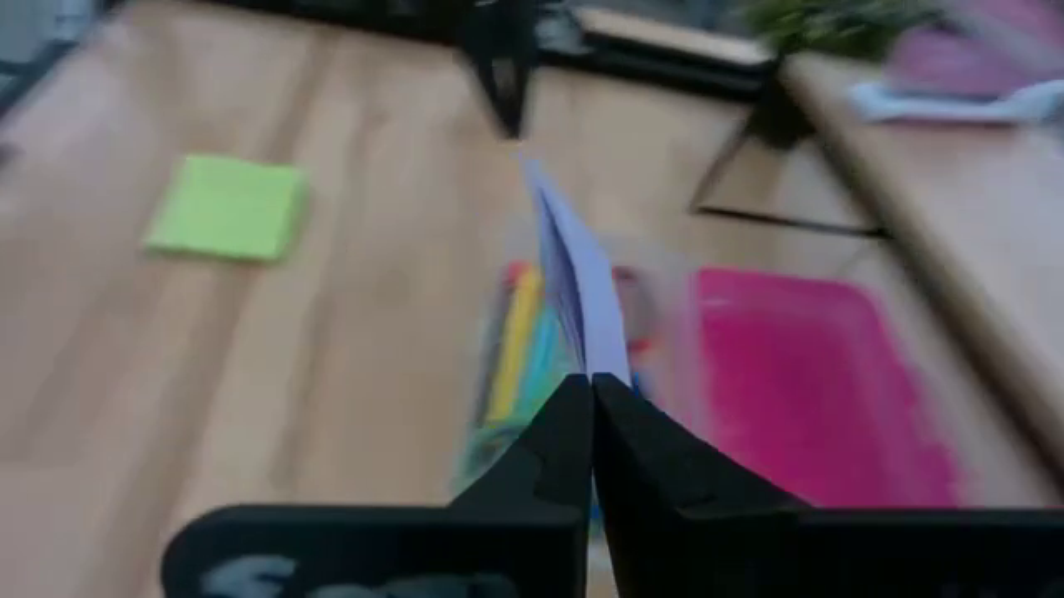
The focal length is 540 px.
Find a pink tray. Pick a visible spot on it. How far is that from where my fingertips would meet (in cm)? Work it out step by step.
Where the fingertips would meet: at (585, 391), depth: about 10.9 cm
Pink tray: at (818, 421), depth: about 35.2 cm
Ahead = object depth - fingertip depth = 35.2 - 10.9 = 24.3 cm
Right of the fingertips: about 17.7 cm
Down from the fingertips: about 6.1 cm
Straight-line distance = sqrt(ahead^2 + right^2 + down^2) = sqrt(24.3^2 + 17.7^2 + 6.1^2) = 30.7 cm
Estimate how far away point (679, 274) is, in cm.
38.3
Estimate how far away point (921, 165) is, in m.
0.30
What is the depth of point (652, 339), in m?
0.36
